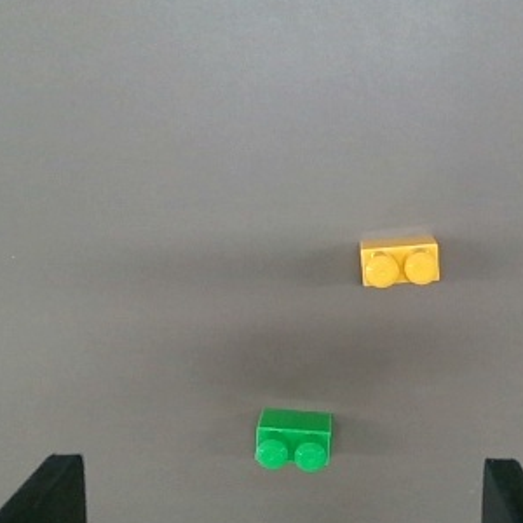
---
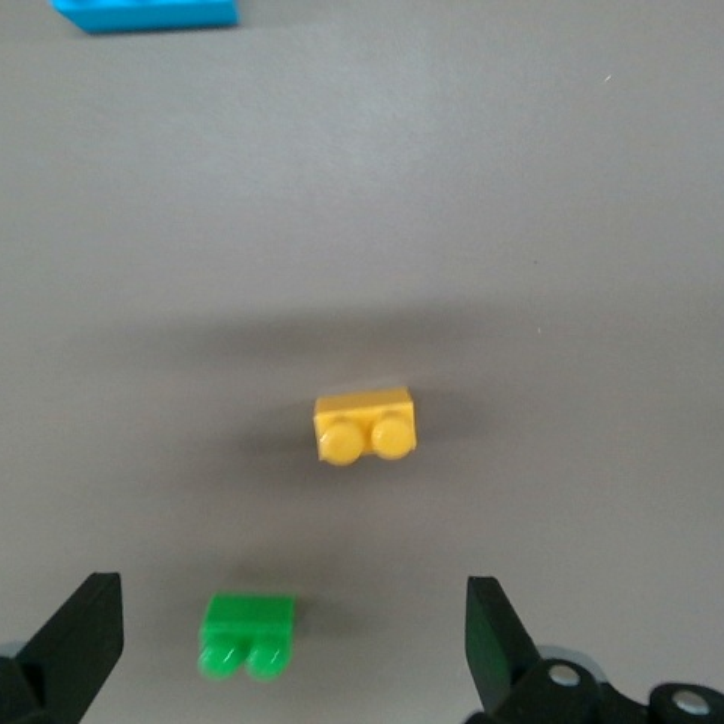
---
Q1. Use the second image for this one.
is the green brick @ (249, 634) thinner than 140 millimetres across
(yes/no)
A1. yes

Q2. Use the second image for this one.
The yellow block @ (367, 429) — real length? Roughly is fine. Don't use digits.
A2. sixty-two millimetres

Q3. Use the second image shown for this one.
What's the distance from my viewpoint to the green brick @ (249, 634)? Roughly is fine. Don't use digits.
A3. four hundred nine millimetres

